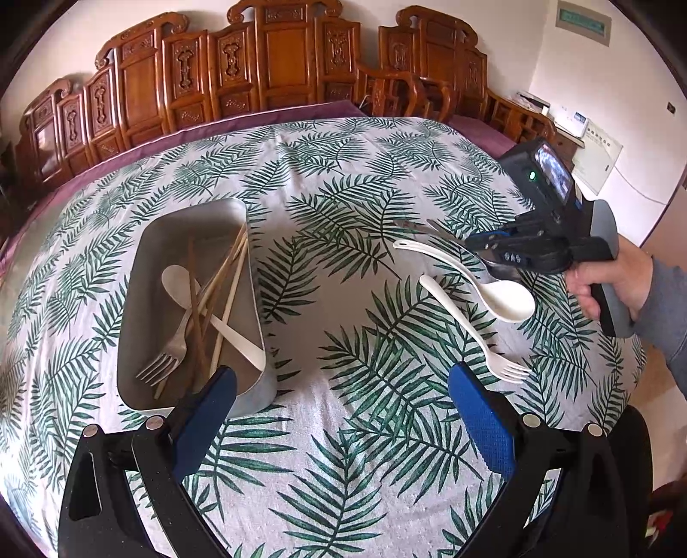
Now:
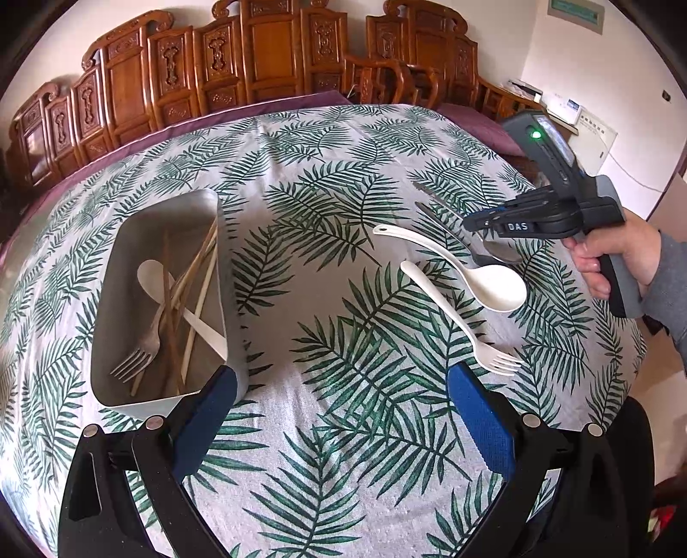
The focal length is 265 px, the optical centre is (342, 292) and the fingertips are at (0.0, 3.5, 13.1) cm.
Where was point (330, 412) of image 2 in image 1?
[356, 416]
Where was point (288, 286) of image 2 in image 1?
[314, 296]
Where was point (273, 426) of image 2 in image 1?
[301, 429]
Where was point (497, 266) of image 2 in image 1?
[508, 281]
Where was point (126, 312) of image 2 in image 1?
[150, 317]
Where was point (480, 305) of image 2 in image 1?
[493, 317]
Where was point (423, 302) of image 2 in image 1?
[440, 314]
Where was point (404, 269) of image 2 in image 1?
[423, 283]
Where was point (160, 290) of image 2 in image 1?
[186, 296]
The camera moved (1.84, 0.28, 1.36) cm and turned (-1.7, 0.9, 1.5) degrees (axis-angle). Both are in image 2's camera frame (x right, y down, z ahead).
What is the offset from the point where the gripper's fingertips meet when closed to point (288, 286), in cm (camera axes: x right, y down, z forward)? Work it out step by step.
Match in image 1: (314, 296)
Lens distortion: small
With the camera's turn undone = (314, 296) rotated by (1.7, -0.9, -1.5) degrees = (310, 289)
Parallax in x = 310 − 288 = 22 px
Pixels from centre = 310 − 342 = -32 px
Depth = (focal length × move right − pixels from centre × move ahead) / parallax = (265 × 1.84 − (-32) × 1.36) / 22 = (487.6 − (-43.52)) / 22 = 531.12 / 22 = 24.1 cm
Right of the camera ≈ -5.1 cm
Down from the camera ≈ -0.5 cm
Offset = (right, down, depth) − fingertips = (-5.1, -0.5, 24.1) − (0.0, 3.5, 13.1) = (-5.1, -4.0, 11.0) cm
Would the fingertips close on that exact spot? no
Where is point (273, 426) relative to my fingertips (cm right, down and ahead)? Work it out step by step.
Match in image 1: (301, 429)
Lens distortion: too large to triangulate
Depth by eye ≈ 16.7 cm
Right of the camera ≈ -5.0 cm
Down from the camera ≈ 9.5 cm
Offset = (right, down, depth) − fingertips = (-5.0, 9.5, 16.7) − (0.0, 3.5, 13.1) = (-5.0, 6.0, 3.6) cm
Would the fingertips close on that exact spot? no
